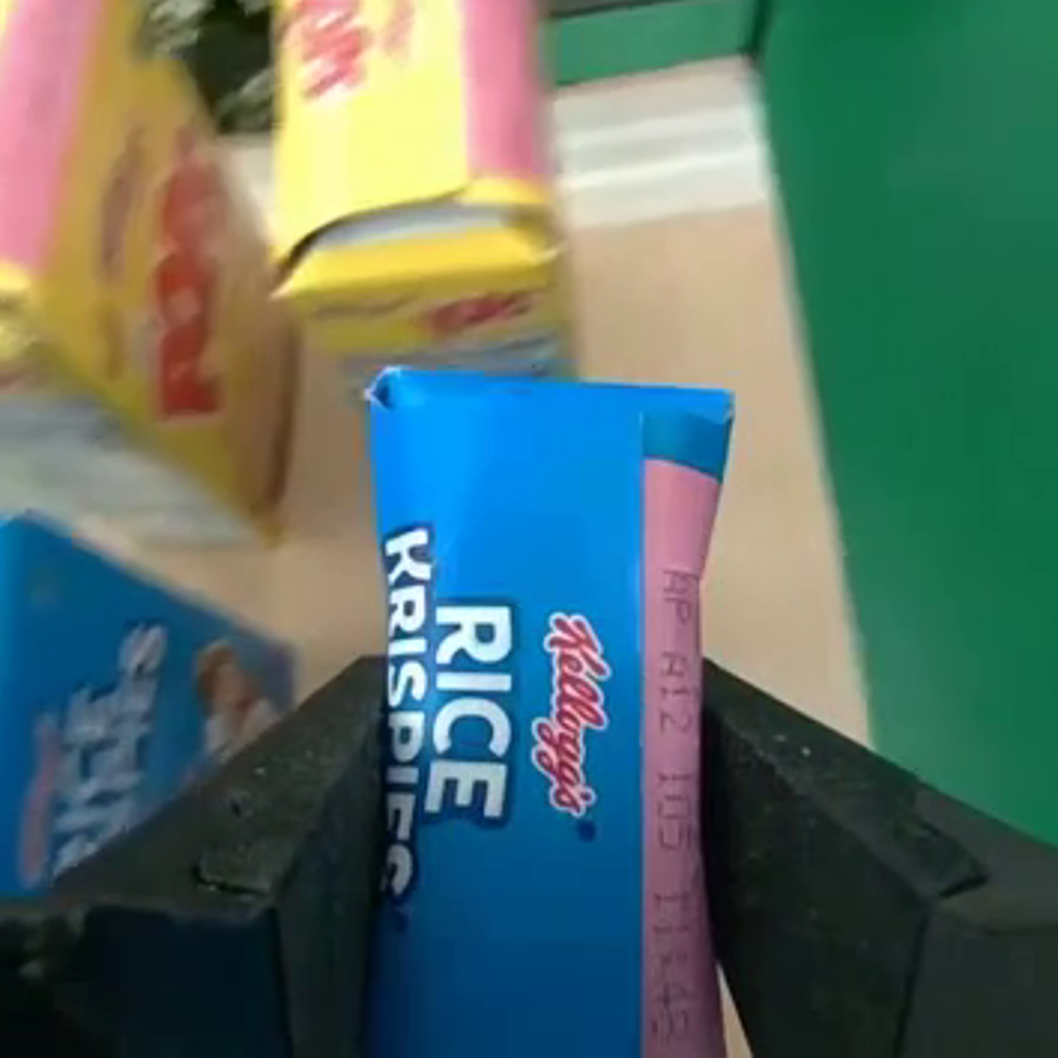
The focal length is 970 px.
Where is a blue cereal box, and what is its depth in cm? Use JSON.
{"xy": [545, 476], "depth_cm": 8.9}
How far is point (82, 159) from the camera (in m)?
0.153
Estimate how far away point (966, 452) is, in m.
0.378
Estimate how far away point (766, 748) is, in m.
0.080
